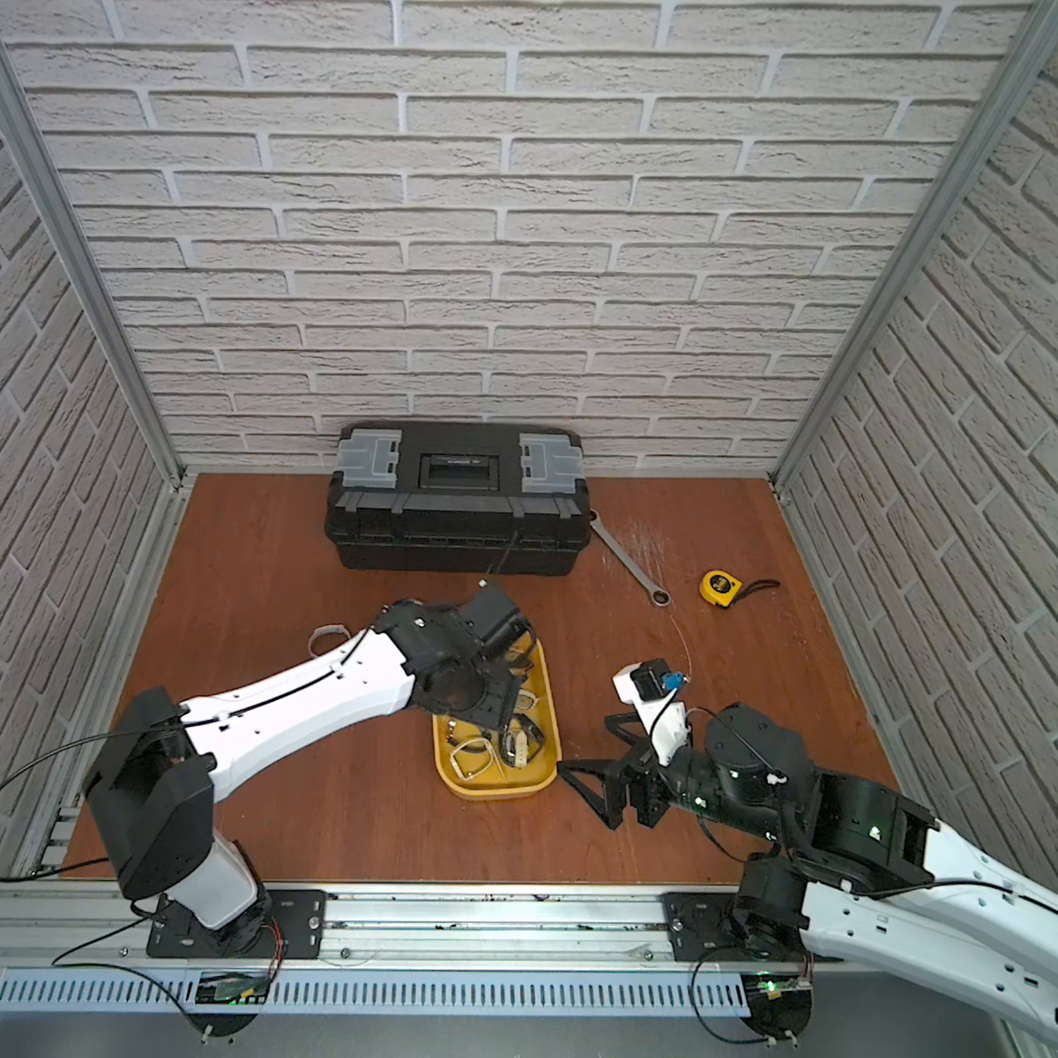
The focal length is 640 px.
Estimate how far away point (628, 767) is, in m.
0.60
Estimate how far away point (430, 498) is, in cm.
95.9
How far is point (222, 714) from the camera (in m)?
0.46
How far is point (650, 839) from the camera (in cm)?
82.4
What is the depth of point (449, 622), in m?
0.63
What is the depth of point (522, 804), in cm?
85.0
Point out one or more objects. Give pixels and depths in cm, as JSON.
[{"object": "silver combination wrench", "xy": [659, 597], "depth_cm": 105.4}]
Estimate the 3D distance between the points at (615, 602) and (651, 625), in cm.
6.6
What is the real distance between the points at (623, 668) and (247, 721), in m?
0.37
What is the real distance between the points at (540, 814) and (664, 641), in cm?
34.1
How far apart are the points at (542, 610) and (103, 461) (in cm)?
74.9
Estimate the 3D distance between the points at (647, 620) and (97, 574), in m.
0.88
